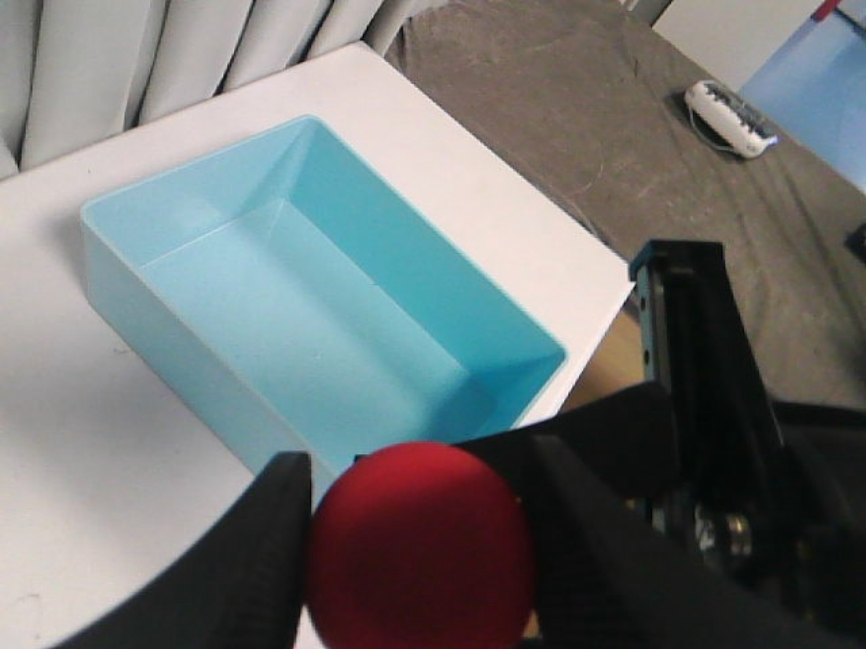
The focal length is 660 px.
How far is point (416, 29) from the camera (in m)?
1.050
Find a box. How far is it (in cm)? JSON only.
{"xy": [311, 317], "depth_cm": 62.3}
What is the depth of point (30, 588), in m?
0.417
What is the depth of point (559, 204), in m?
0.951
